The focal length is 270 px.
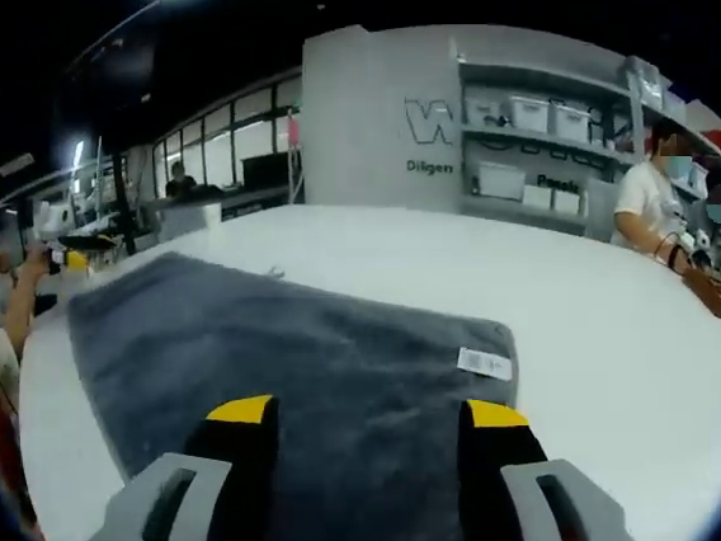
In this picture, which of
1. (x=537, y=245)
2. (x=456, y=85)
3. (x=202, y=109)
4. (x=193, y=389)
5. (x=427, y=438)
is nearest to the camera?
(x=427, y=438)

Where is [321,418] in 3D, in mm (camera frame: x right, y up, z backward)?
(-28, -106, -171)

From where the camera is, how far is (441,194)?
2475 mm

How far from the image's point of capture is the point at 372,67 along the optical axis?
2.207 m

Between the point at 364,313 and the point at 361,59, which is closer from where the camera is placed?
the point at 364,313

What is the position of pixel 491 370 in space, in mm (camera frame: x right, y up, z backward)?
(119, -89, -210)

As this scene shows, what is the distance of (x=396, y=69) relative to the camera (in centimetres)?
215.3

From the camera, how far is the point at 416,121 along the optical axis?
2.310m

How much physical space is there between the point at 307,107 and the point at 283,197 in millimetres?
1071

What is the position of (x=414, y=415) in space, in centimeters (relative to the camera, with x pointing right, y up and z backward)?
(3.9, -10.5, -17.1)

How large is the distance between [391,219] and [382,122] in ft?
6.832

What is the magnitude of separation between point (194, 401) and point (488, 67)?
236.8 cm

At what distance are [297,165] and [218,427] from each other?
2914 millimetres

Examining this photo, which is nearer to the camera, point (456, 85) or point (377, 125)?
point (456, 85)

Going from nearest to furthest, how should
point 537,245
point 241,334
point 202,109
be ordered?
point 241,334
point 537,245
point 202,109

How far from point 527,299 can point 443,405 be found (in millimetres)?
244

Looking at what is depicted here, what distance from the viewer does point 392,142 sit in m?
2.472

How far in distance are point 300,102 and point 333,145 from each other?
4.425ft

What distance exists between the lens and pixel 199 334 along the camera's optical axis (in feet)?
0.857

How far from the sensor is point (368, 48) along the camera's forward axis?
2.119 meters

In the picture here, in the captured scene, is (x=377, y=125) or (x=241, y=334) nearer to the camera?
(x=241, y=334)

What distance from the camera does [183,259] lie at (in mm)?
516

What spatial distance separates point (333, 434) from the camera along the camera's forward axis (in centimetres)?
15.8
